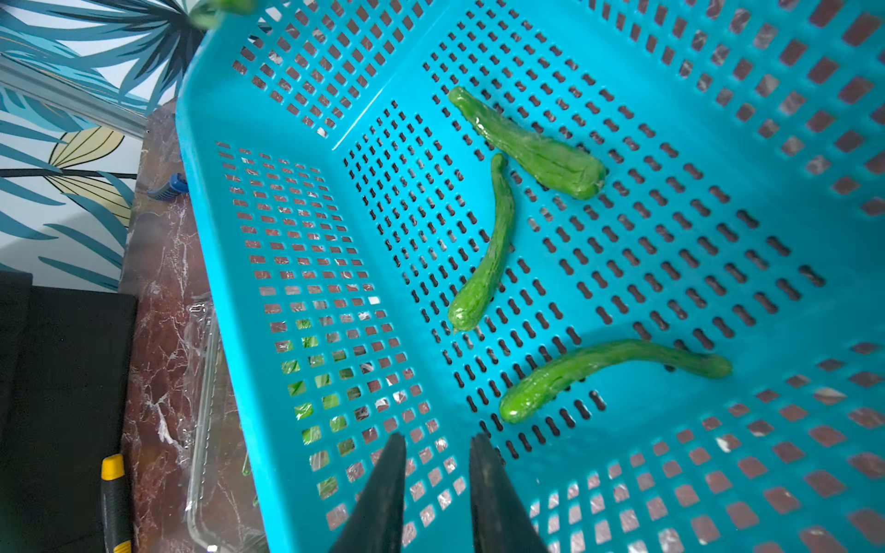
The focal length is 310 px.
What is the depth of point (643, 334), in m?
0.16
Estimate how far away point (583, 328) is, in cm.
16.8
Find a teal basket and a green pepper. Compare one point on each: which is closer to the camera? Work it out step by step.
Teal basket: at (723, 250), depth ≈ 14.4 cm
Green pepper: at (563, 167), depth ≈ 16.9 cm
Comparison: 14.4 < 16.9
Closer to the camera: teal basket
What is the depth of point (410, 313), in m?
0.22
